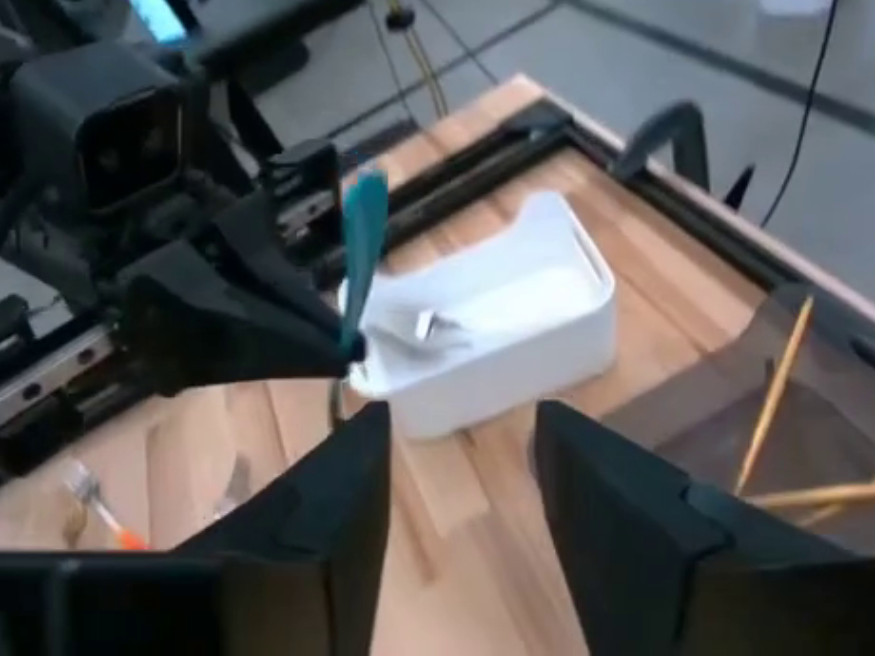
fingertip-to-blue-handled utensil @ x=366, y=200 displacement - left: 2.4cm / up: 2.6cm / forward: 7.8cm
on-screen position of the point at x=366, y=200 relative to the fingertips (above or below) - above
